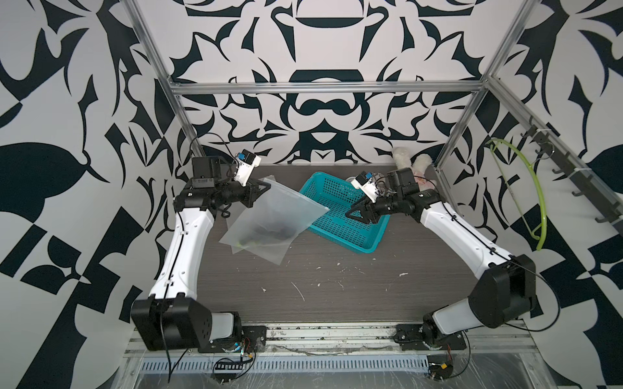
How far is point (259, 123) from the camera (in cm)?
107.5
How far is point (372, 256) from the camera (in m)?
0.926
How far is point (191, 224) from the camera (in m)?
0.485
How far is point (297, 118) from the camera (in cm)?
106.6
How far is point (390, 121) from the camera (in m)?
1.088
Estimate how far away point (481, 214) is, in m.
0.972
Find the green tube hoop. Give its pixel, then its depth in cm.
(498, 141), 84.8 cm
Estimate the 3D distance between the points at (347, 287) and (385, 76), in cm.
78.7
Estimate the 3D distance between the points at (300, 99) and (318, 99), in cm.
7.2
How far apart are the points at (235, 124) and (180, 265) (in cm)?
78.7
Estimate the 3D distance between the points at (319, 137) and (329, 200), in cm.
30.3
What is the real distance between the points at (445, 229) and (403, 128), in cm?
70.0
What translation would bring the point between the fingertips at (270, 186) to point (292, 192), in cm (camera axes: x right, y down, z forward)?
6.5, 1.8, 3.3
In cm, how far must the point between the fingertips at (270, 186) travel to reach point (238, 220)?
18.2
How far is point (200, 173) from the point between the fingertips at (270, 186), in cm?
21.8
